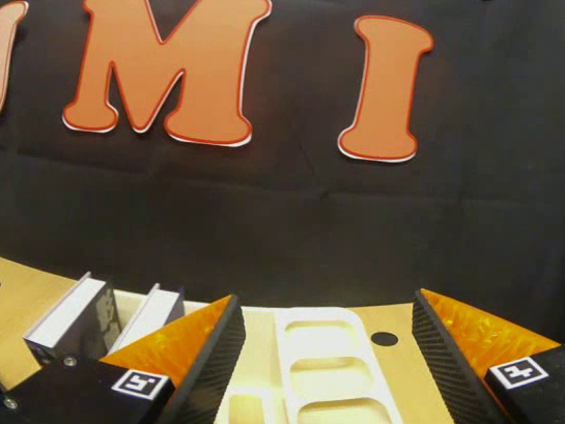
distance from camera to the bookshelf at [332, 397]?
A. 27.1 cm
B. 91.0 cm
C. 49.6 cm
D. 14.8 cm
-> A. 27.1 cm
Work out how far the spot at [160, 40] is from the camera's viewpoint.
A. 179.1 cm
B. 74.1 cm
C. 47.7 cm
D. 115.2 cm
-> C. 47.7 cm
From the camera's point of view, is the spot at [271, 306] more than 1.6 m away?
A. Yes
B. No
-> B. No
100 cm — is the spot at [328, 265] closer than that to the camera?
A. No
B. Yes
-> B. Yes
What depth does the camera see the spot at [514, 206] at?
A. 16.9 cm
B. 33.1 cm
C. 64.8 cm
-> C. 64.8 cm
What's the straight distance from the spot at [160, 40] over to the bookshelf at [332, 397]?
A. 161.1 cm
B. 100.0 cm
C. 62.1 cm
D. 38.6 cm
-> C. 62.1 cm
